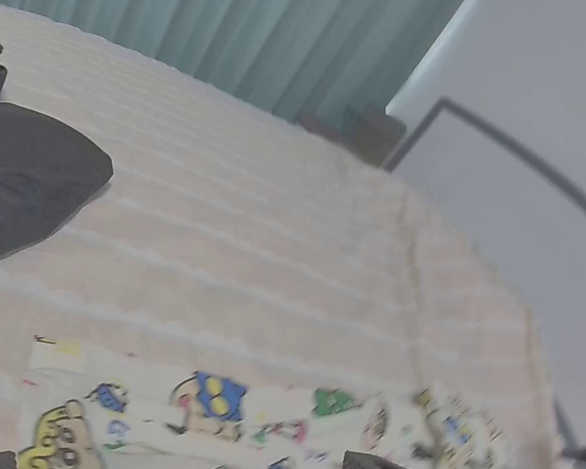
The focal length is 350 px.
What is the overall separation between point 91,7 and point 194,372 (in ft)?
4.88

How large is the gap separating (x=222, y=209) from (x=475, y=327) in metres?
0.54

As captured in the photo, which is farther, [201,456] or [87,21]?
[87,21]

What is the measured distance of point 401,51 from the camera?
1.69 metres

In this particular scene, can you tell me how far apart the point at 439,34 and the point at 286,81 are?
84.6 centimetres

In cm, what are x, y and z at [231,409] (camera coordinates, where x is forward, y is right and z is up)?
(21.8, -3.7, -11.9)

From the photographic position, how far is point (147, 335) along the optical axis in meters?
0.23

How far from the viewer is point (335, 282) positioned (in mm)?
490

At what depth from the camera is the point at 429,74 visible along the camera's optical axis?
64.83 inches

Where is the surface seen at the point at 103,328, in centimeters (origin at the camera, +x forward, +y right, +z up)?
(20.5, -12.6, -6.3)

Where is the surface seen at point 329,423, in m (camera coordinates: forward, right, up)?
(0.255, 0.035, -0.145)

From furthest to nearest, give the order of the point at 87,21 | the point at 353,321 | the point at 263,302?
the point at 87,21, the point at 353,321, the point at 263,302

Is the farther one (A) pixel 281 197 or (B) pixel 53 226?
(A) pixel 281 197

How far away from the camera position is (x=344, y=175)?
3.441ft

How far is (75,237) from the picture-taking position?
0.25m

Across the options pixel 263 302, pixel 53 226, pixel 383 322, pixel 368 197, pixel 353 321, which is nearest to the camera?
pixel 53 226

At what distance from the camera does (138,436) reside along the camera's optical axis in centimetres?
14.6

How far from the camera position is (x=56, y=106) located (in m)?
0.41

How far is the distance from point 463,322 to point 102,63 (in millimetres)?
959

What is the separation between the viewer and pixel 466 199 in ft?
4.17

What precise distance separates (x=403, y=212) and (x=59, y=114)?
80.1 centimetres

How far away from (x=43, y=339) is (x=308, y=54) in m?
1.66

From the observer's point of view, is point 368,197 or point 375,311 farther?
point 368,197
